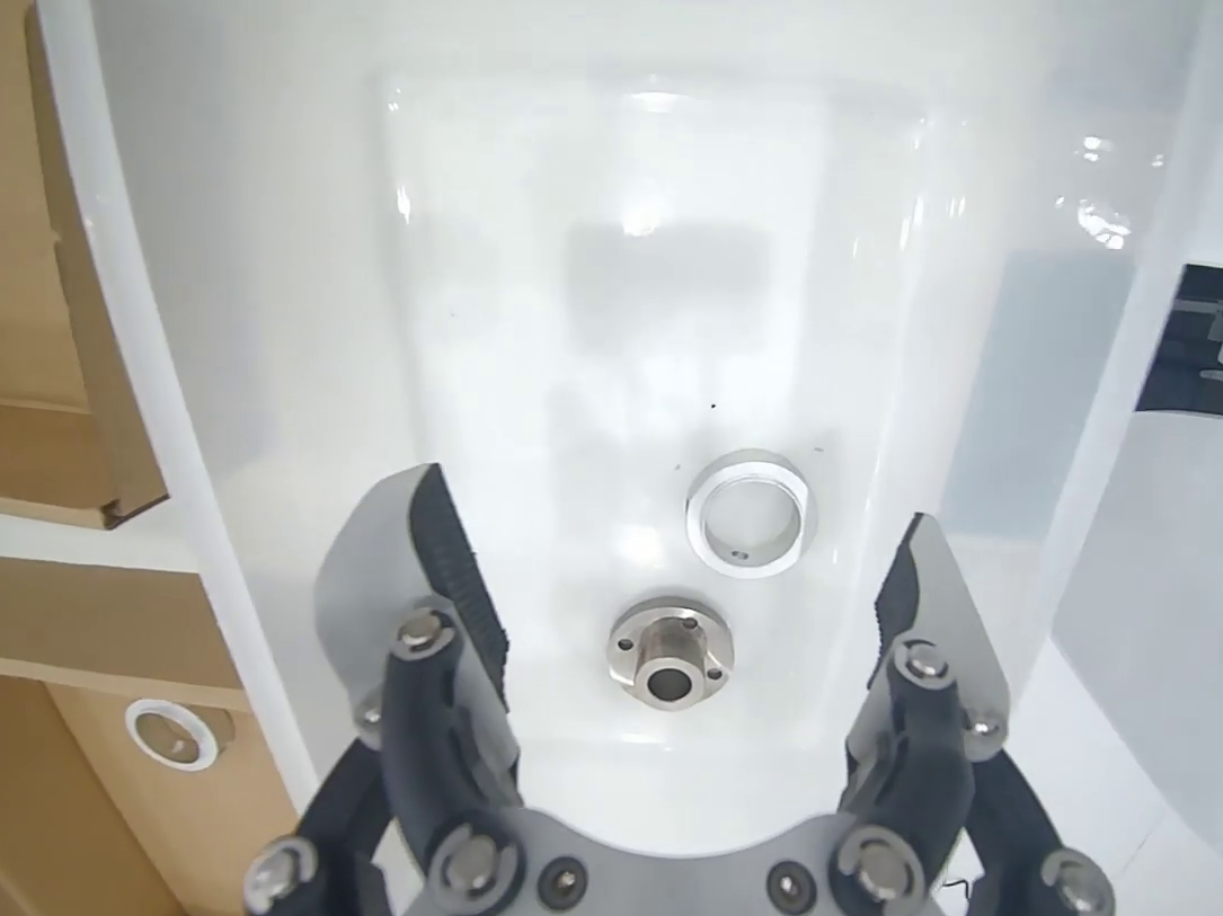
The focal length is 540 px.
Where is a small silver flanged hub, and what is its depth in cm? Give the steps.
Position in the image: (672, 651)
Opposite edges: (630, 693), (712, 611)
Size in the image = √((712 - 630)² + (693 - 611)²) = 116 px
Physical size ≈ 4.7 cm
Distance from the camera = focal length × physical size / size in the image = 540 × 4.7 / 116 = 21.9 cm
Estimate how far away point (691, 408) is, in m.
0.199
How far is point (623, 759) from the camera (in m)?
0.272
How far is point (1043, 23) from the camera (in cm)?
14.9
